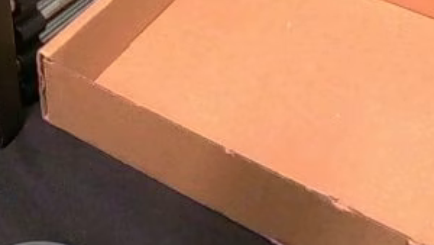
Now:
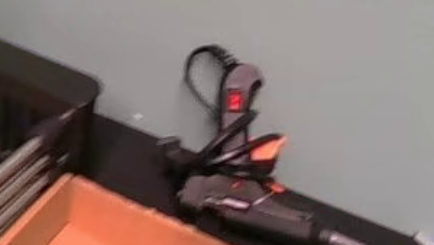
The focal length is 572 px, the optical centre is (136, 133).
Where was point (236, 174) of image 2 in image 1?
out of view
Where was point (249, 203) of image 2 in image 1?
out of view
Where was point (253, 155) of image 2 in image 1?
out of view
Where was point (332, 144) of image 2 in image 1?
out of view
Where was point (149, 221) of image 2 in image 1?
out of view
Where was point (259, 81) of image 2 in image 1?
out of view
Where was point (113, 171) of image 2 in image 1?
out of view
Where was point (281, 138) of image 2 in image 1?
out of view
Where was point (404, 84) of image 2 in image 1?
out of view
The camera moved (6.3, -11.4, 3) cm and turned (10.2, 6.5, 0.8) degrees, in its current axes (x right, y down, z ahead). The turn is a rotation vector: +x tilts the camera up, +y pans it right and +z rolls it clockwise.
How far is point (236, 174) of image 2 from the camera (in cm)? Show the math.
Same point in image 1: out of view, so can't triangulate
Estimated depth ≈ 36.5 cm
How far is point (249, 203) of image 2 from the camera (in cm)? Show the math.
Same point in image 1: out of view, so can't triangulate
Estimated depth ≈ 36.5 cm
